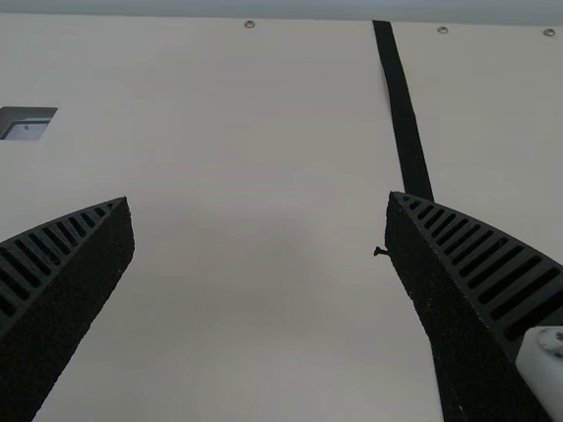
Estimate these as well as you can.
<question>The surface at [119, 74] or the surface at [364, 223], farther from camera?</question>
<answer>surface at [119, 74]</answer>
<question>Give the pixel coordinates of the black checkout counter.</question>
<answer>not visible</answer>
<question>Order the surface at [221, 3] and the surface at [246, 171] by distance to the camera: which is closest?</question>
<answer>surface at [246, 171]</answer>
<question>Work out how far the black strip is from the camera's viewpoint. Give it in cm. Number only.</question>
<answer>40.2</answer>
